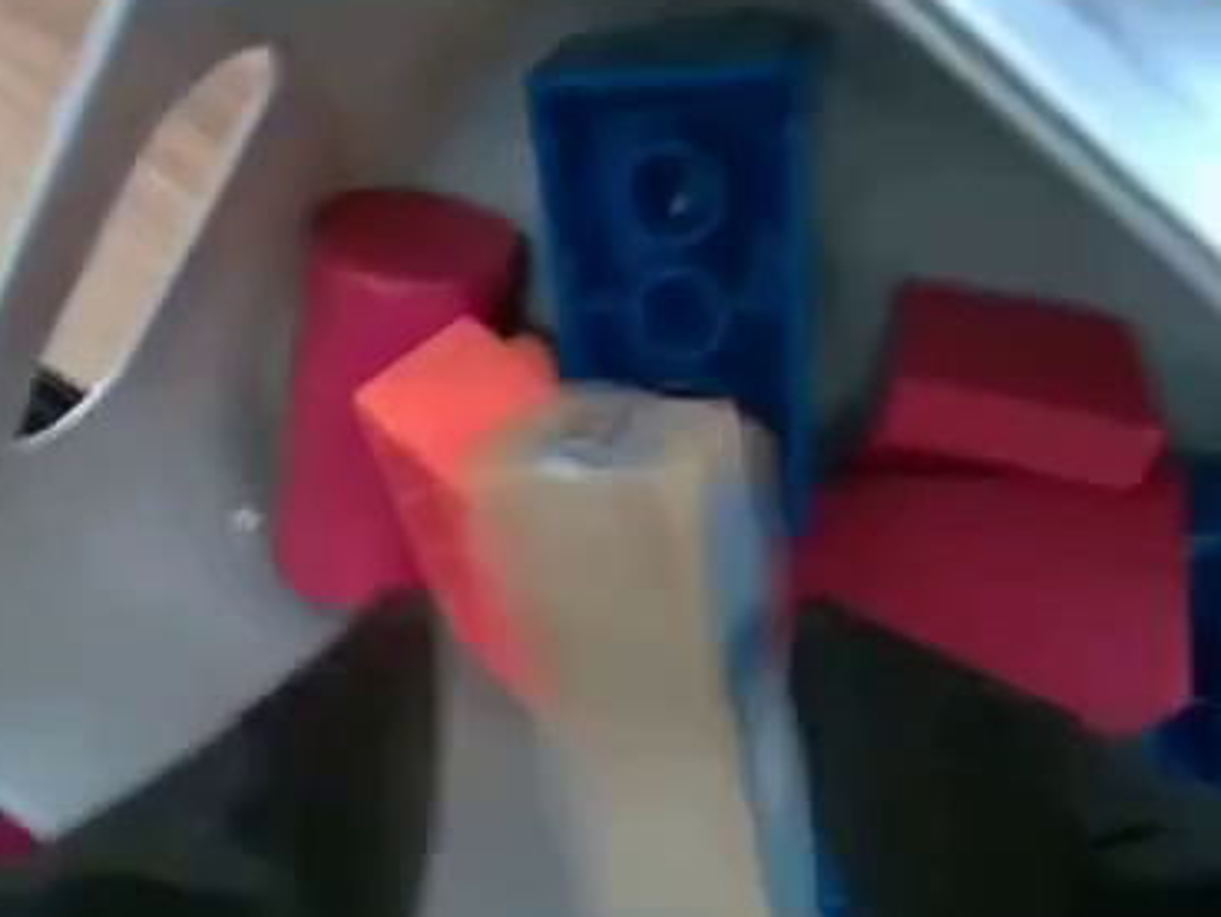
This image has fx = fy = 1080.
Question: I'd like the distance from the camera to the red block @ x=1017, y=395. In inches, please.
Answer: 5.1 inches

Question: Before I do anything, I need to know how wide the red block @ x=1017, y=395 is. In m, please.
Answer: 0.030 metres

